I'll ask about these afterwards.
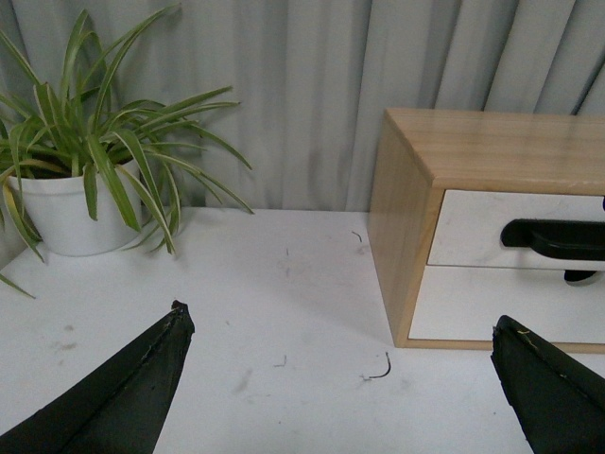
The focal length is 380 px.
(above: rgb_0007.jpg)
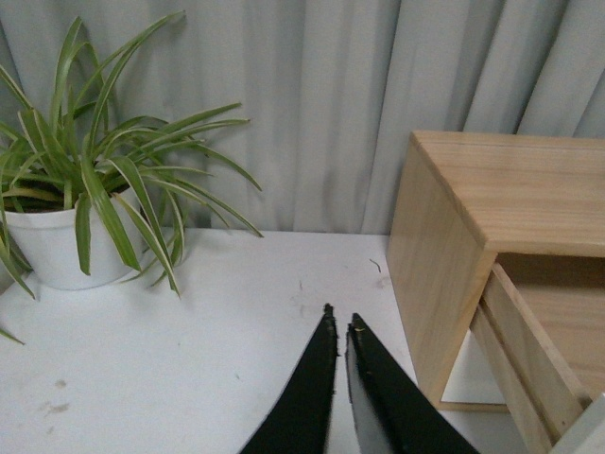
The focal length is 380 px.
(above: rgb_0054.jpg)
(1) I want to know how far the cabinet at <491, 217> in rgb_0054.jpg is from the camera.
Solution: approximately 29.8 centimetres
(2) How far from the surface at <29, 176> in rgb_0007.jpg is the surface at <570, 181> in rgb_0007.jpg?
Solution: approximately 61.0 centimetres
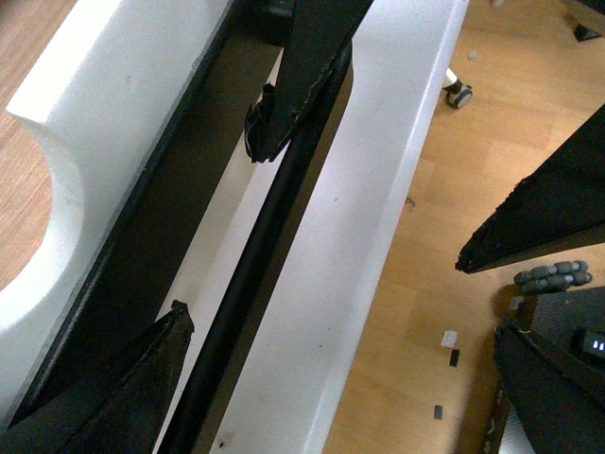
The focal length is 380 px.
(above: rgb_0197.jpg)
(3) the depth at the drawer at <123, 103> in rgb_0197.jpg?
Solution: approximately 7.6 centimetres
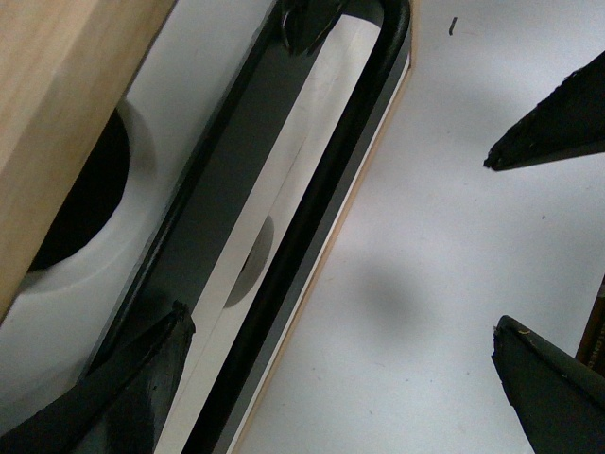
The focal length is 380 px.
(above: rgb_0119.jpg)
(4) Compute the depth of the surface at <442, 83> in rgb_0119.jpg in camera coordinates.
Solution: approximately 26.9 centimetres
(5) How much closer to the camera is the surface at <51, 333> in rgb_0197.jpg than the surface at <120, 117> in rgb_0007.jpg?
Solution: 49.0 centimetres
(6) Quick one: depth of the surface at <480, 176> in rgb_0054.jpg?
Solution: approximately 36.9 centimetres
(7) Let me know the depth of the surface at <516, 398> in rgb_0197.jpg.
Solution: approximately 8.8 centimetres
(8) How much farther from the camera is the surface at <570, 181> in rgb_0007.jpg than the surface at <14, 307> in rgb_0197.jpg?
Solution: 25.0 centimetres
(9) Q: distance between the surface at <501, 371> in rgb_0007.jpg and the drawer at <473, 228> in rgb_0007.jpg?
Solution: approximately 27.0 centimetres
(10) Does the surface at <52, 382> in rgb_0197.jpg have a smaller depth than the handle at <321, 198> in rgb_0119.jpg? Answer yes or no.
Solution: yes
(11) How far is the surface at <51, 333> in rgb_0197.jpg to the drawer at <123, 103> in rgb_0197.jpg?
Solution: approximately 5.0 centimetres
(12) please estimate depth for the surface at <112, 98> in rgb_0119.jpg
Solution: approximately 6.7 centimetres
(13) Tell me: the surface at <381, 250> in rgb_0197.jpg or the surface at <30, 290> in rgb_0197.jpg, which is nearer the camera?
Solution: the surface at <30, 290> in rgb_0197.jpg
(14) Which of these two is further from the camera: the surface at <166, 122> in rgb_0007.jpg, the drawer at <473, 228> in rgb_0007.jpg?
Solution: the surface at <166, 122> in rgb_0007.jpg
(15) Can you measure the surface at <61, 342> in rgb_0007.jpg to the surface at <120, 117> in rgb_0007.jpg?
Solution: approximately 33.3 centimetres
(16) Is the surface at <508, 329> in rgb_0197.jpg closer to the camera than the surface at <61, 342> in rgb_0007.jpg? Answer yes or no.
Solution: yes
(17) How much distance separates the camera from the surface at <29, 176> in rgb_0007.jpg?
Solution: approximately 48.7 centimetres
